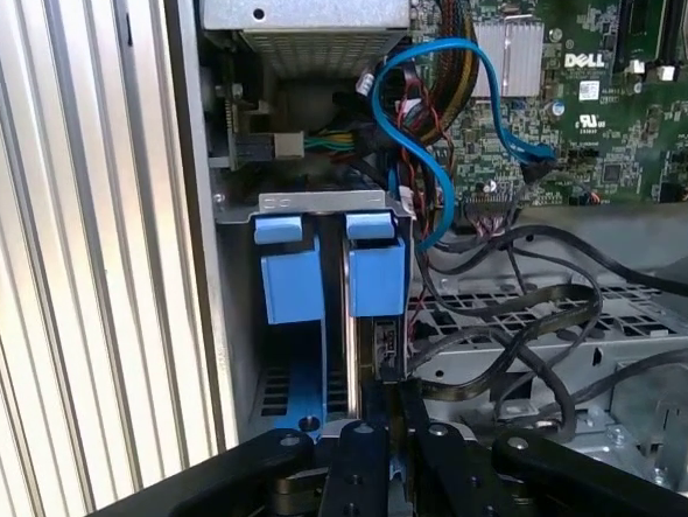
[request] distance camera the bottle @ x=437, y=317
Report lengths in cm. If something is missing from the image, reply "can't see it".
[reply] can't see it
